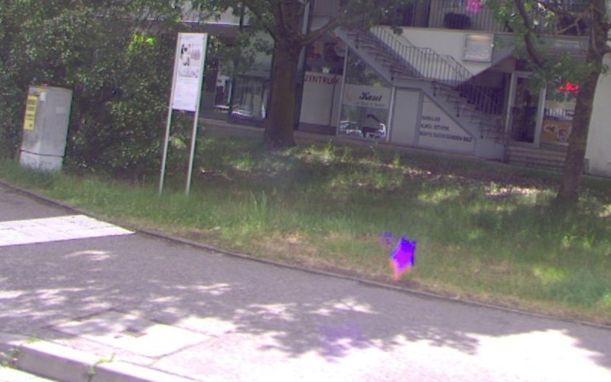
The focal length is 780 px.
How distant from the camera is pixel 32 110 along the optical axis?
10.8 m

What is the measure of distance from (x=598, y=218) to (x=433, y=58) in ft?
42.5

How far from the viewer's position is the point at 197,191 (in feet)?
37.0

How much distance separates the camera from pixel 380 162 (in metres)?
17.1

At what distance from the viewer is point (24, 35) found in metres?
10.7

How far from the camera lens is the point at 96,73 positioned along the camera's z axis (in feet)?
35.2

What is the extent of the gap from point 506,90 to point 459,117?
401 cm

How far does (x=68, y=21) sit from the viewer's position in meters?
10.3

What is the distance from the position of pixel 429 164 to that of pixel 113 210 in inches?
417

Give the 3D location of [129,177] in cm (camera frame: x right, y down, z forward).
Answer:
(-250, -21, 1187)

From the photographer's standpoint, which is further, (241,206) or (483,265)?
(241,206)

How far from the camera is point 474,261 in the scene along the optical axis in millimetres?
8064

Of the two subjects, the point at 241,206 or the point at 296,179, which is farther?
the point at 296,179

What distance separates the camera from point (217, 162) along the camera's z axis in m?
14.9

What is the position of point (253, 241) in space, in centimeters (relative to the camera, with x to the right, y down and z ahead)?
(-50, 47, 798)

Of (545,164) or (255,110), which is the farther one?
(255,110)

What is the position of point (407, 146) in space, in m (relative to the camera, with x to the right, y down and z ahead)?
(3.10, -1.29, 23.36)

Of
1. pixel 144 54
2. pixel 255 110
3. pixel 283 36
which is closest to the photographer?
pixel 144 54

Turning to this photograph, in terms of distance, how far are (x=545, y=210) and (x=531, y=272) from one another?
5.16 m

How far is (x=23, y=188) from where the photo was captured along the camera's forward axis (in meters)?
10.1

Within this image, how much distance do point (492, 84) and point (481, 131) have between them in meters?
4.56

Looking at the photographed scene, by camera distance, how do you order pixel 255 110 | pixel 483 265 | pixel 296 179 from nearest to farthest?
1. pixel 483 265
2. pixel 296 179
3. pixel 255 110

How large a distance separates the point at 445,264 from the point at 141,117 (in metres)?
5.02
